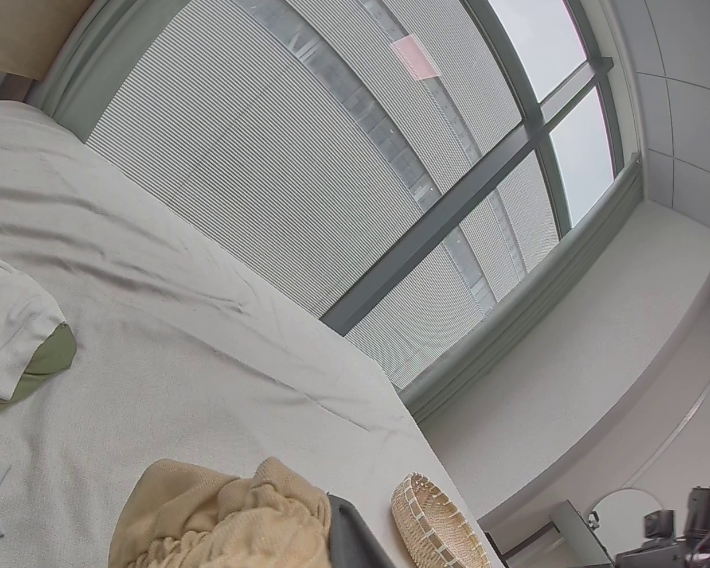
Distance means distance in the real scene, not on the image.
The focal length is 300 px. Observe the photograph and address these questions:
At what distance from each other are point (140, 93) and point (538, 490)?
305.9 centimetres

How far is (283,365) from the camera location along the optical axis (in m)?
0.645

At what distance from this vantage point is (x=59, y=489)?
0.400 ft

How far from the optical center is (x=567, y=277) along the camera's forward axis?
6.298 ft

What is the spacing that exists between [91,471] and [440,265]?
5.235 feet

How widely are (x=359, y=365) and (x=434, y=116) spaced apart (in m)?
1.206

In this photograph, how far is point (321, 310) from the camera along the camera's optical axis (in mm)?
1532

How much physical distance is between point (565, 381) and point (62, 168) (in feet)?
8.131

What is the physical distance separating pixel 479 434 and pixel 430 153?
5.504 ft

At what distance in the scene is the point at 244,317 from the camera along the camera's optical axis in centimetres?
68.8

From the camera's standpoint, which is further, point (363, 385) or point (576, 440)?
point (576, 440)

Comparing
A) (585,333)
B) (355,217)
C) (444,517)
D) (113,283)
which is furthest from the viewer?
(585,333)

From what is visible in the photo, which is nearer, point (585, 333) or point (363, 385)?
point (363, 385)

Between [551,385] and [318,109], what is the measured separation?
199.3 centimetres

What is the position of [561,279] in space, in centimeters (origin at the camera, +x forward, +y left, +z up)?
(189.3, -143.2, 8.3)

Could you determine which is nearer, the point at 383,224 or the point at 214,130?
the point at 214,130

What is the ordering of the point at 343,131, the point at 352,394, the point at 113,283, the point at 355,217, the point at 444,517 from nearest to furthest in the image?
the point at 113,283
the point at 444,517
the point at 352,394
the point at 343,131
the point at 355,217

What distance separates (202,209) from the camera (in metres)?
1.082

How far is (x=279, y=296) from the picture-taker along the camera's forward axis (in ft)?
3.685

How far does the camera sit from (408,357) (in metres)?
1.764

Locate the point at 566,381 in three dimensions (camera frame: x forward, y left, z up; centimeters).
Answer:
(163.8, -137.3, -54.8)

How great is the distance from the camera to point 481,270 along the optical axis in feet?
5.656

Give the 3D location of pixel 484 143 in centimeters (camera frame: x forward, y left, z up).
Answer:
(152.8, -69.8, 76.5)
